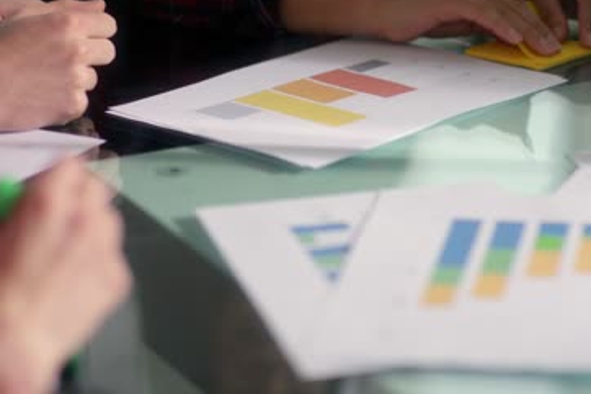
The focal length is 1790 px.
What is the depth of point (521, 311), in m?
1.01
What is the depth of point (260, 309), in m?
1.03
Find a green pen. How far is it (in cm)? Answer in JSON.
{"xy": [2, 213], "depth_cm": 100.0}
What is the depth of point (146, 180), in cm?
121.2
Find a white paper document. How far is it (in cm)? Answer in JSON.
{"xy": [335, 98], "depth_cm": 133.7}
